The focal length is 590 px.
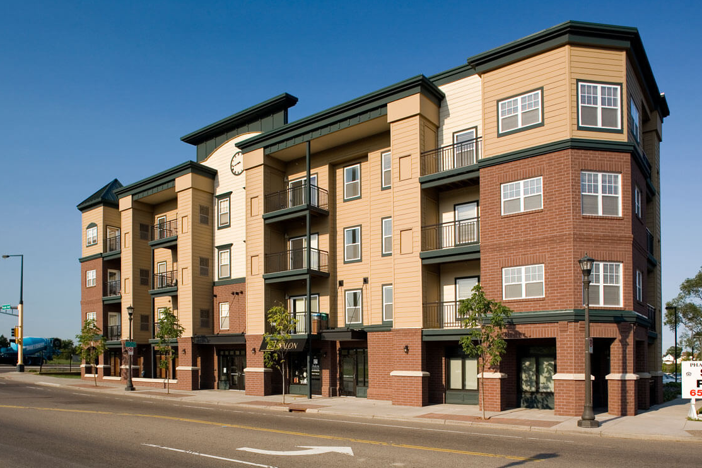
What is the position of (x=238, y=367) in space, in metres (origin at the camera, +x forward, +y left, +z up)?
(35.39, 6.80, -8.08)

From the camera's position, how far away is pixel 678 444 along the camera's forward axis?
15251 mm

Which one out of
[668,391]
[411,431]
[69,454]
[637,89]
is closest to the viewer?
[69,454]

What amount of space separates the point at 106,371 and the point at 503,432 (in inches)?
1436

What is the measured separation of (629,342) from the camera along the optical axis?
21.2m

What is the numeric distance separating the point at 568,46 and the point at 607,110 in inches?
112

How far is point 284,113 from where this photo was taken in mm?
33653

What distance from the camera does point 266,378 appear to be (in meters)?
31.4

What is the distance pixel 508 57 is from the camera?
23.6m

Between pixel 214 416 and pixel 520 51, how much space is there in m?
18.2

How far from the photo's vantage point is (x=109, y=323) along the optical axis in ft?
149

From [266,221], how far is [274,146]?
420 cm

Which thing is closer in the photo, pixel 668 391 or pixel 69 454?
pixel 69 454

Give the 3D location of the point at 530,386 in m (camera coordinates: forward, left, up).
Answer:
(23.57, -7.23, -6.15)

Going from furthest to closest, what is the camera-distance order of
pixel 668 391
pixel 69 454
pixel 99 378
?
pixel 99 378 → pixel 668 391 → pixel 69 454

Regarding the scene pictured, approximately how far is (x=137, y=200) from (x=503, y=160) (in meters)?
28.1

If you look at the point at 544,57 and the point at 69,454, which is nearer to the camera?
the point at 69,454

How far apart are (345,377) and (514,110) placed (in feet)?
50.3

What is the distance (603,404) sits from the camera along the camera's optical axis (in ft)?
77.2

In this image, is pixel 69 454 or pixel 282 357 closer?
pixel 69 454

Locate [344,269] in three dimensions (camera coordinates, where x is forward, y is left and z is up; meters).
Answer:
(30.50, 0.33, -1.83)

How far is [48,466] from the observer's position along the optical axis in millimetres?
11907

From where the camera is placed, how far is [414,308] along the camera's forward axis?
25.3 m
